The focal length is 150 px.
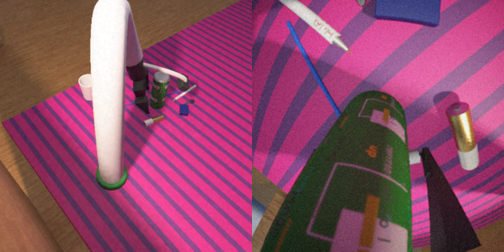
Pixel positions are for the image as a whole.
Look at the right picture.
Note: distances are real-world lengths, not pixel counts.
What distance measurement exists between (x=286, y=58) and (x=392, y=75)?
10.0 centimetres

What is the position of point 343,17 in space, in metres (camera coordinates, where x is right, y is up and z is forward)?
(-0.026, 0.083, 0.088)

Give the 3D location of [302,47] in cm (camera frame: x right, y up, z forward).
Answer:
(-6.3, 6.6, 10.0)

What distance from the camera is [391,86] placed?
114 millimetres

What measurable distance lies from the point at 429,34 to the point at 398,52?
28 millimetres

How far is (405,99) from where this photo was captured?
118mm

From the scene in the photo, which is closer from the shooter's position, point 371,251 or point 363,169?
point 371,251

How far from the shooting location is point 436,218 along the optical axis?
93 millimetres

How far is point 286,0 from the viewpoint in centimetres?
7.1

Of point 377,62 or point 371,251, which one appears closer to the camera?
point 371,251

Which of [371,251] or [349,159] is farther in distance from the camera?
[349,159]

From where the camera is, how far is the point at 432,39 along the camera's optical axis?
90mm

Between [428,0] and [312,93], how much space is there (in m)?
0.121

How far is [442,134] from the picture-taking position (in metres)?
0.131

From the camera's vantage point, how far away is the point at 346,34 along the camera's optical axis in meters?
0.095

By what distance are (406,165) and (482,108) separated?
0.104 meters

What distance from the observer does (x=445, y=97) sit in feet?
0.369
